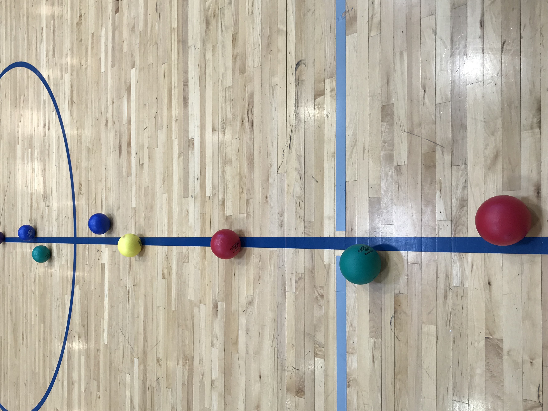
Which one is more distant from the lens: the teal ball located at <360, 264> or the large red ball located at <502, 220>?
teal ball

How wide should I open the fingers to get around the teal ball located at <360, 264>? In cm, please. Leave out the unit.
17

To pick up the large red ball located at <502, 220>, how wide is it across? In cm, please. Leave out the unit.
19

